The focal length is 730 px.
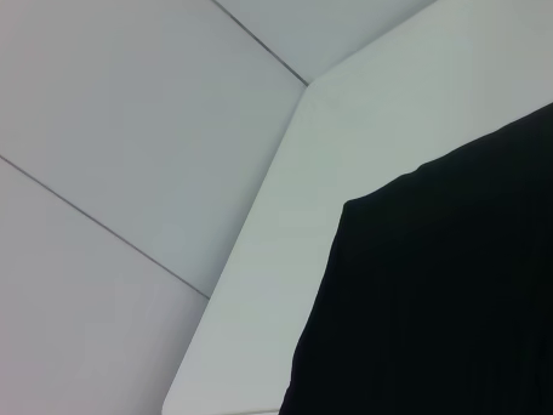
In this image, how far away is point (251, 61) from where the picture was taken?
1075 millimetres

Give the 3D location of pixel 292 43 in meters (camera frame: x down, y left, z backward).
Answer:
(-0.242, -0.024, -1.074)

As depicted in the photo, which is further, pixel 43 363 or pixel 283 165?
pixel 283 165

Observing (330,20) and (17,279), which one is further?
(330,20)

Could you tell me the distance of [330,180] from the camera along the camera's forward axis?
875mm

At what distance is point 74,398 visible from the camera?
845 mm

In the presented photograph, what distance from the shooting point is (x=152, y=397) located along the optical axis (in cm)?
89.9

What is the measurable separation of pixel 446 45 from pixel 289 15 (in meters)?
0.275

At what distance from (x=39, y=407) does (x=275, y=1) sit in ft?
1.987

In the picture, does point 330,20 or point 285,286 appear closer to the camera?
point 285,286

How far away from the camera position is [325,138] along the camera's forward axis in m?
0.957

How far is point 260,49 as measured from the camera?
1.086m

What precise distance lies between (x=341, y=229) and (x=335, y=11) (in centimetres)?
38.4

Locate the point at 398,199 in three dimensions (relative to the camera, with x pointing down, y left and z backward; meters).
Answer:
(-0.008, -0.121, -0.726)

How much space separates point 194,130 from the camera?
99.9 cm

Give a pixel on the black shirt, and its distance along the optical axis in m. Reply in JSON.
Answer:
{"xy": [497, 320], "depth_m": 0.523}

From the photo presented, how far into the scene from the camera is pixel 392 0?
981mm

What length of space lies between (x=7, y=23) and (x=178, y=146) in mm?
254
